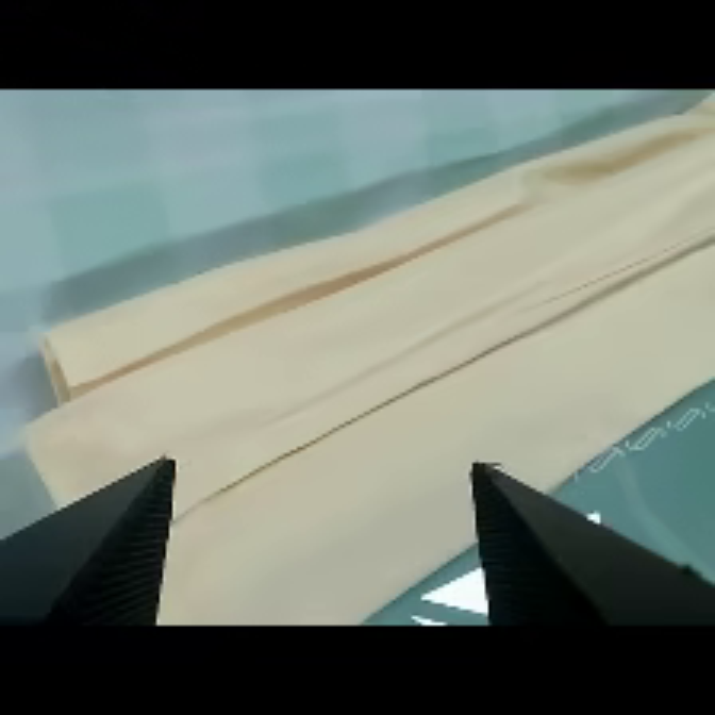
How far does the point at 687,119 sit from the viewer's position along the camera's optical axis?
408 millimetres

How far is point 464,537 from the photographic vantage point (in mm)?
349

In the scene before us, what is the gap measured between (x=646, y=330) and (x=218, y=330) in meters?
0.239

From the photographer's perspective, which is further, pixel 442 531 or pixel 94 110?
pixel 442 531

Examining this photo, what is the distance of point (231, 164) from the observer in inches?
11.07

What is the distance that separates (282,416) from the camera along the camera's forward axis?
299 millimetres

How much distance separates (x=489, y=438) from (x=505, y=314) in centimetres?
5.8

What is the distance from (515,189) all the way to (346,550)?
178 mm

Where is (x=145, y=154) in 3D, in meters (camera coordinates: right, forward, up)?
(-0.065, 0.265, 0.075)

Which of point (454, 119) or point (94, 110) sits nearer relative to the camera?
point (94, 110)

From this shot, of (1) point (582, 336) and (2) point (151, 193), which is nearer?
(2) point (151, 193)

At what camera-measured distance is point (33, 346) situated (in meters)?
0.252

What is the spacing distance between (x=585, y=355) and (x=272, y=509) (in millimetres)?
181

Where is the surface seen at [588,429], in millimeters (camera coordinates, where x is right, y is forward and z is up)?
(129, 386, -30)

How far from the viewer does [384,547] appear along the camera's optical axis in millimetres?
328

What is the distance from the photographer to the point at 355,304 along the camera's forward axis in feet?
1.023

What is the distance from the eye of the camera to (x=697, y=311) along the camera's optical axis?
42.4 centimetres

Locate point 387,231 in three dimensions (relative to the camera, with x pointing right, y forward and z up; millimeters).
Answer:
(23, 317, 57)

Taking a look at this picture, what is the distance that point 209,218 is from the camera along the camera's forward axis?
278 millimetres

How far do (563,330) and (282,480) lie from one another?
16.2 cm

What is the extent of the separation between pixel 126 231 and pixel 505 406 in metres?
0.189
